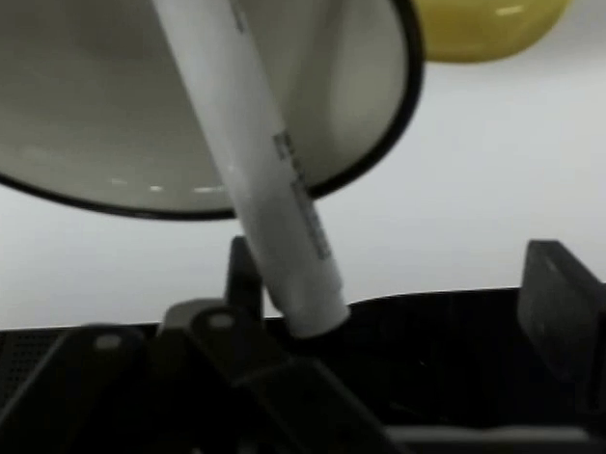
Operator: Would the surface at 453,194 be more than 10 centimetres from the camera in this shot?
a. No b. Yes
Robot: b
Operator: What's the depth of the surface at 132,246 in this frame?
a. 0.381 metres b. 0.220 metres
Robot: a
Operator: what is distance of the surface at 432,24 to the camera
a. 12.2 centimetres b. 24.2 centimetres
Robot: a
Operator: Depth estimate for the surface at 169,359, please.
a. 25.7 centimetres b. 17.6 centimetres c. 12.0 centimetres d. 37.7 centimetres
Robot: c
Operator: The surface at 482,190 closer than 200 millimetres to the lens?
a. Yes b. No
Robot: b
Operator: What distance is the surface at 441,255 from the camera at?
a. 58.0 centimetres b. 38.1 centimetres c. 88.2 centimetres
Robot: b
